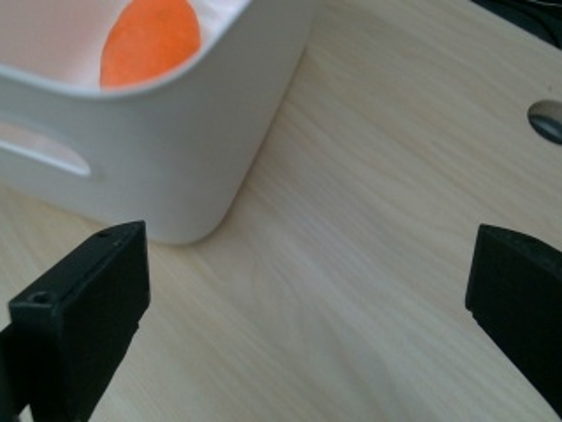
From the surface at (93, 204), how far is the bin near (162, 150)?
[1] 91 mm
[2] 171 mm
[1]
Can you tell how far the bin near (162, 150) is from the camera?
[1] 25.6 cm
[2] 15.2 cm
[2]
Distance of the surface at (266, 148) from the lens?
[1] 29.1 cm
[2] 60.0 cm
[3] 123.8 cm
[1]
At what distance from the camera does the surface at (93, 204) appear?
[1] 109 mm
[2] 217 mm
[2]
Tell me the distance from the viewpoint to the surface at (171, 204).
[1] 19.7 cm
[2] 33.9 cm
[1]
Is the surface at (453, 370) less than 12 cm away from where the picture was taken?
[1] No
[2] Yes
[1]
